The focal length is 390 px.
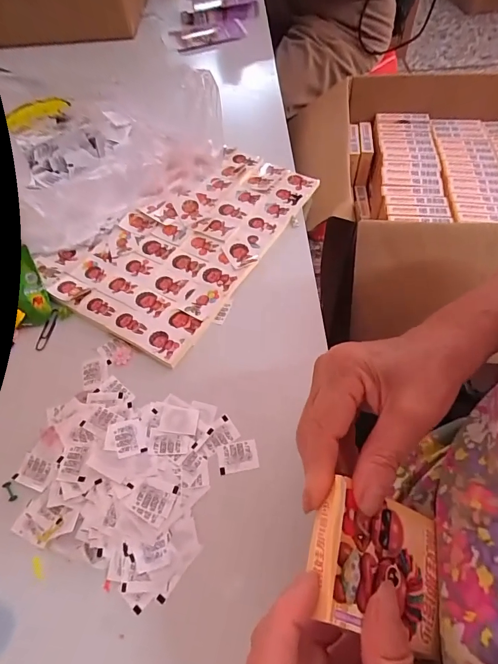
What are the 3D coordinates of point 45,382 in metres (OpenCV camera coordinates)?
(-0.187, 0.046, 0.358)

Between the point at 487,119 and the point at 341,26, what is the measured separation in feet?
1.371

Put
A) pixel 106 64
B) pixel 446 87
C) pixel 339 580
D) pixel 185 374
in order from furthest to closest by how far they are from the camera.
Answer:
1. pixel 106 64
2. pixel 446 87
3. pixel 185 374
4. pixel 339 580

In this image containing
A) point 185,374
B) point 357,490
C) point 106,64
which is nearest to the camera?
point 357,490

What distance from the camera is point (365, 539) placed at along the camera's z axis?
20.3 cm

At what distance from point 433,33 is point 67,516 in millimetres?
2838

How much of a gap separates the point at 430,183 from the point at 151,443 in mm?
562

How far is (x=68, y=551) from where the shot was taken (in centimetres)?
28.3

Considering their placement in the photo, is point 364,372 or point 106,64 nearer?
point 364,372

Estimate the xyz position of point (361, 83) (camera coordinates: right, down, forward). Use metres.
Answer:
(0.185, -0.408, 0.640)

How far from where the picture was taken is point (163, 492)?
0.297m

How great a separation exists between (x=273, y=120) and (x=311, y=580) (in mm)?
863

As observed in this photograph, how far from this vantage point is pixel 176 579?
0.272m

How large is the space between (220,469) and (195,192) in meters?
0.322

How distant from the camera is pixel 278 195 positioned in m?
0.471

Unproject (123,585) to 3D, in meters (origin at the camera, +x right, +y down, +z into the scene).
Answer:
(-0.086, 0.175, 0.269)

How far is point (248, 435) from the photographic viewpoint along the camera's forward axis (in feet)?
1.061

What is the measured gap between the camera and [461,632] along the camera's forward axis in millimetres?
187

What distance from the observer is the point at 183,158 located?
1.589 ft

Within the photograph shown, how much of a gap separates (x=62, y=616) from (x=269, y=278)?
0.323m

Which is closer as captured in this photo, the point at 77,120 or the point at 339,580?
the point at 339,580

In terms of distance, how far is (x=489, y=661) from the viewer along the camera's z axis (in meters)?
0.172
